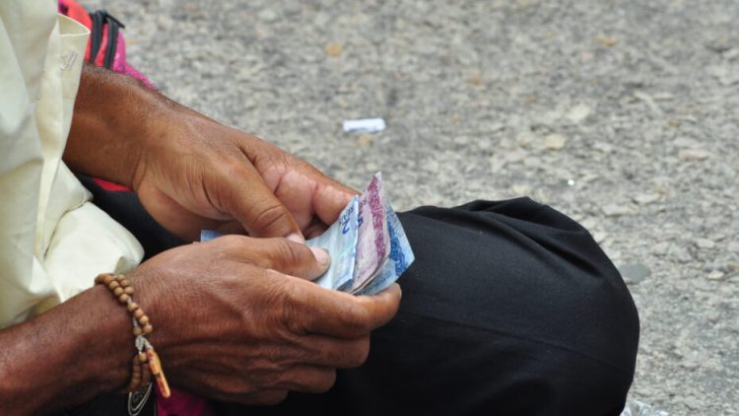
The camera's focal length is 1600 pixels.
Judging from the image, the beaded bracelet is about 2.8 in long.
